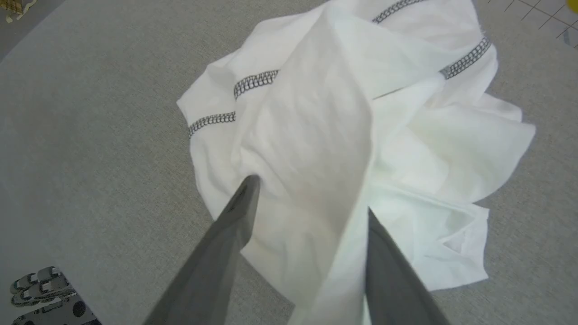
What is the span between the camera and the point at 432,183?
120 millimetres

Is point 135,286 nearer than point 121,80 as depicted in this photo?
Yes

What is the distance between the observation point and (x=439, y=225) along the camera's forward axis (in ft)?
0.380

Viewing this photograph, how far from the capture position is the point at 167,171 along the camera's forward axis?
0.166m

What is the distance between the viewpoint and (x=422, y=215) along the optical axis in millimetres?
113

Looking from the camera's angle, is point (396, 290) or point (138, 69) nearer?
point (396, 290)

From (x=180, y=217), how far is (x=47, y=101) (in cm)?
18.8

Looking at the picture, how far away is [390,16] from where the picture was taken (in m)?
0.122

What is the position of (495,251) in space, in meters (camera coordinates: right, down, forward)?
(0.127, 0.055, 0.133)

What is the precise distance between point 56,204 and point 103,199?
48mm

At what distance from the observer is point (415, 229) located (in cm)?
11.5

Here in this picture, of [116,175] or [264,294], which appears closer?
[264,294]

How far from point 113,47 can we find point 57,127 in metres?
0.091

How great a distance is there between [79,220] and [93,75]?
132 millimetres

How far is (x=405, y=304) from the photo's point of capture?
57 mm

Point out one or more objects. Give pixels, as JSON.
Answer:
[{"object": "garment", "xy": [316, 104]}]

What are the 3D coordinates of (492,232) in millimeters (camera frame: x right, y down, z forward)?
(128, 44, 136)

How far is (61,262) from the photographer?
162 millimetres
